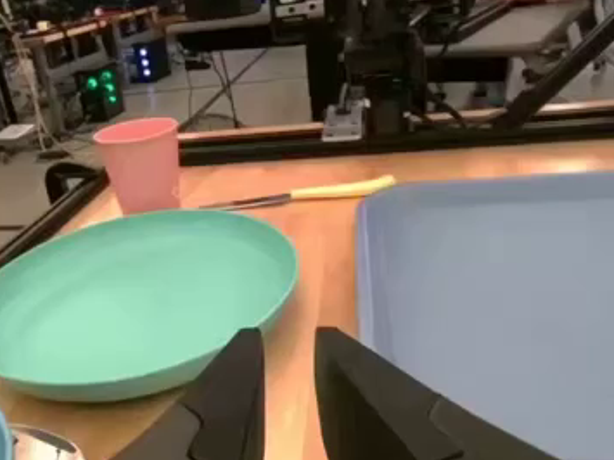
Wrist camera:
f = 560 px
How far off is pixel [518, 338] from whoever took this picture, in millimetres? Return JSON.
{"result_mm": 386}

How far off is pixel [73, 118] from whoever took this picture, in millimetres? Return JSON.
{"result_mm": 4252}

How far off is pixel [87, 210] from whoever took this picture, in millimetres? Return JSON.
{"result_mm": 686}

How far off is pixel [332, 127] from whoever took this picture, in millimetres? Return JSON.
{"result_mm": 828}

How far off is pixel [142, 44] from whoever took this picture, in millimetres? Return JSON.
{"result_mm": 4333}

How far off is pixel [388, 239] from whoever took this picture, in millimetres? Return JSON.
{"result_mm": 535}

